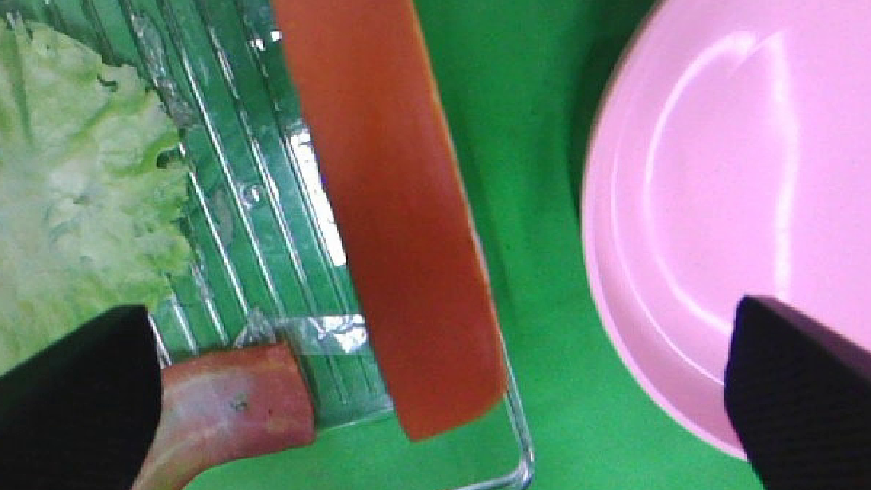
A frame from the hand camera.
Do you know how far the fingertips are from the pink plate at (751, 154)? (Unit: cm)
16.4

